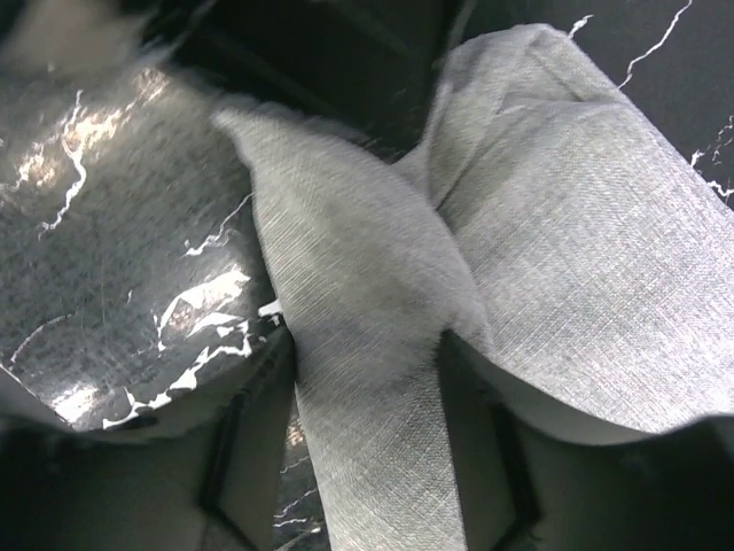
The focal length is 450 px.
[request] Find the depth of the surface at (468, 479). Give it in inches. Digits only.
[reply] 3.9
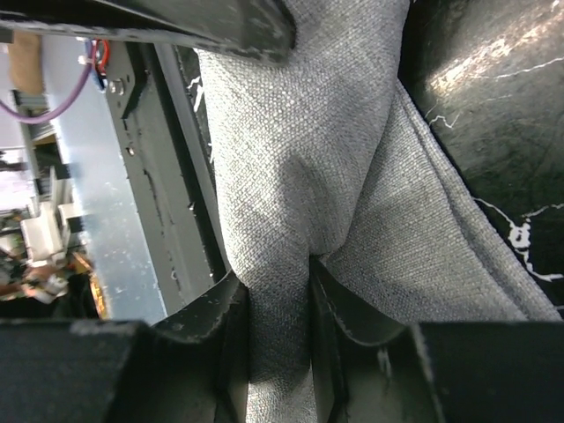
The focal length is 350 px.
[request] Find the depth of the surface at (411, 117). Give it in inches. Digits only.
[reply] 4.2
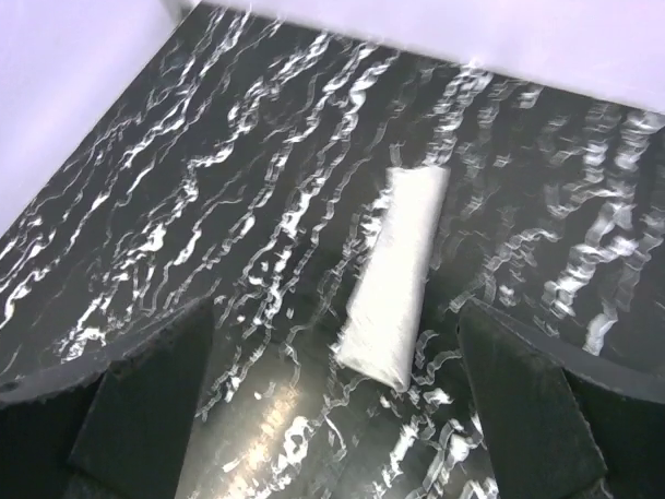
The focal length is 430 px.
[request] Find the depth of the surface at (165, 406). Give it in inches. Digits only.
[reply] 4.3
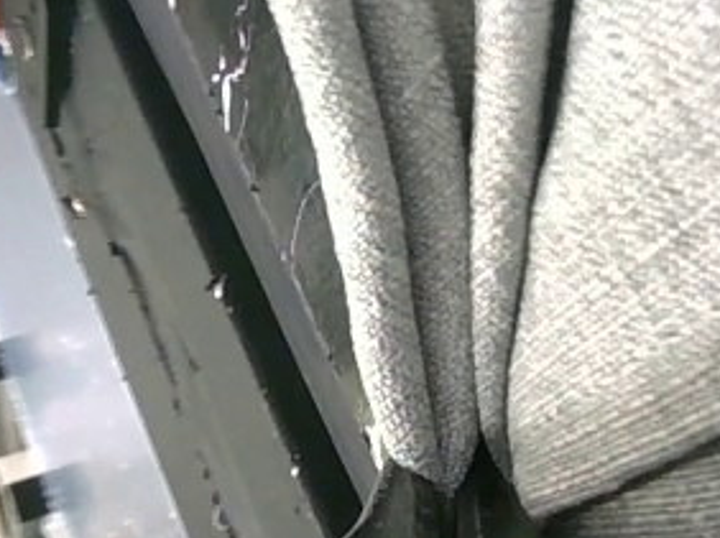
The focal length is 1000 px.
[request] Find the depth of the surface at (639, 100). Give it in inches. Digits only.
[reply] 4.0
